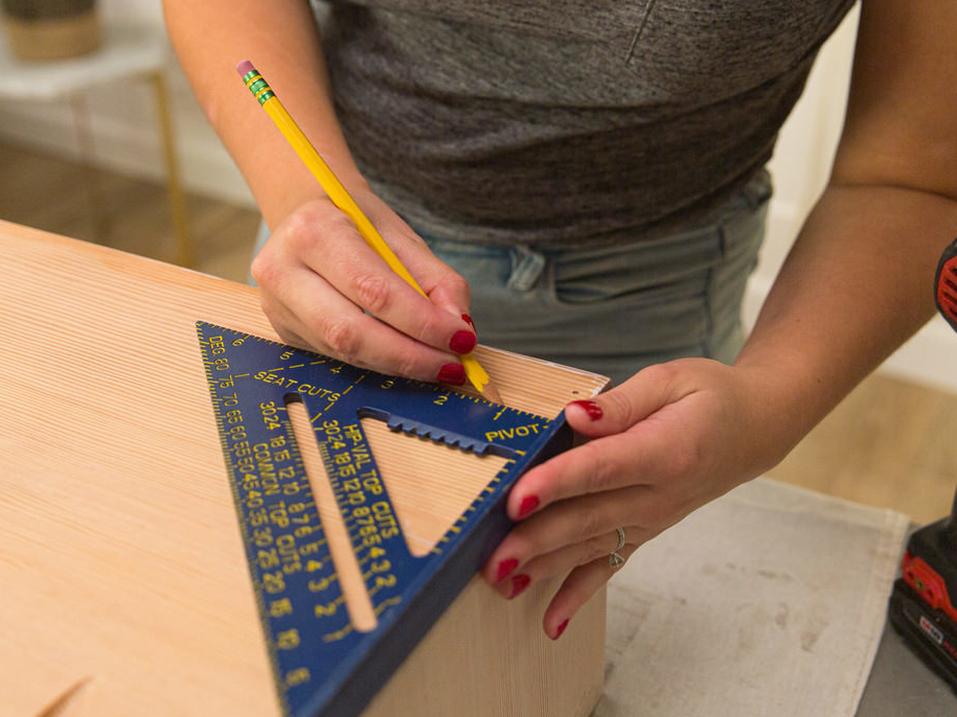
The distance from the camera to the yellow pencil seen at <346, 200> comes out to 62.5 cm.
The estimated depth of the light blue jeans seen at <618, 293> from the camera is 78.5 cm.
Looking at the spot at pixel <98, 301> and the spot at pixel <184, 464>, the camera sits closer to the spot at pixel <184, 464>.
